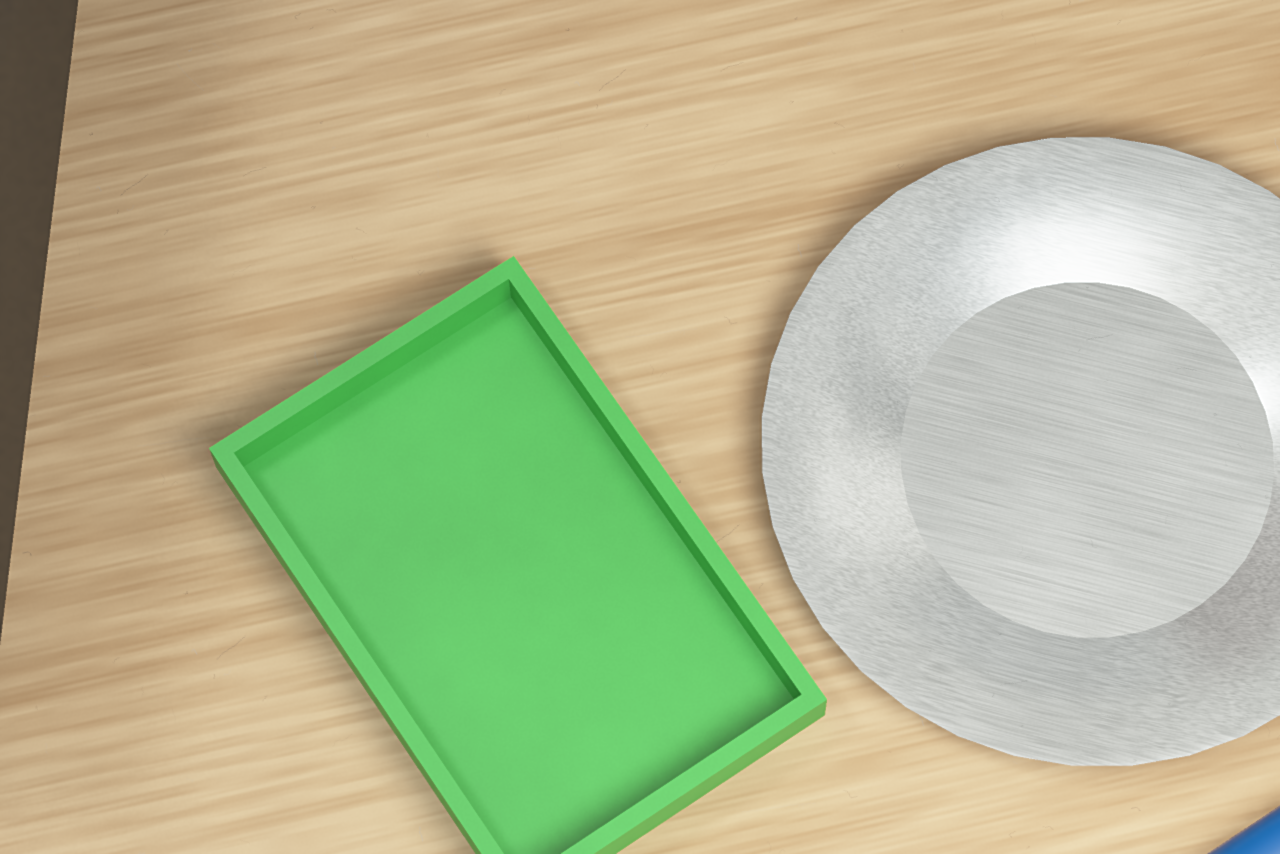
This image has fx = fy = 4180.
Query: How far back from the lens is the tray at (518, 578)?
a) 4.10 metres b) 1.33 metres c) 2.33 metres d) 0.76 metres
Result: b
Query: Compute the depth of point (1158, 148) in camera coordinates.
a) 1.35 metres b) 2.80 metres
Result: a
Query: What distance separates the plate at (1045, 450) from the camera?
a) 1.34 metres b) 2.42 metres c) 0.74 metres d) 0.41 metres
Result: a
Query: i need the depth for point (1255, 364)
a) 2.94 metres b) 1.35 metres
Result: b
